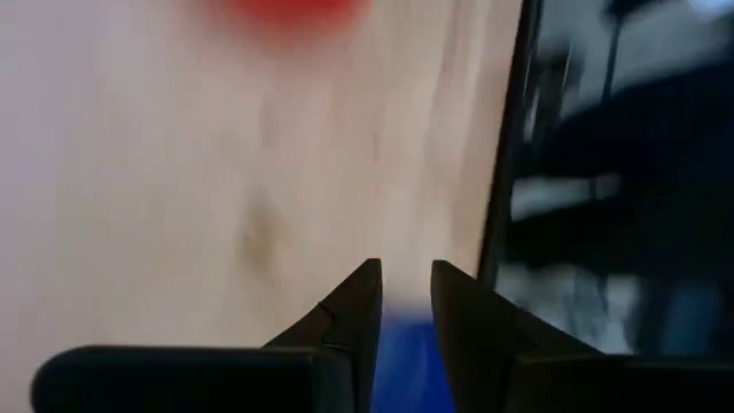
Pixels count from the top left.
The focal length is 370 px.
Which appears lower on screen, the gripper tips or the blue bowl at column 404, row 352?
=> In the picture, the blue bowl at column 404, row 352 appears lower than the gripper tips.
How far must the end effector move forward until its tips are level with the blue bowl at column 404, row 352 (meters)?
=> Measured along the approach axis, the fingertips are short of the blue bowl at column 404, row 352 by 0.176 meters.
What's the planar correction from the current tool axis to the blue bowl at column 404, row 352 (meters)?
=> The in-plane displacement from the gripper axis to the blue bowl at column 404, row 352 amounts to 0.020 meters right and 0.181 meters down.
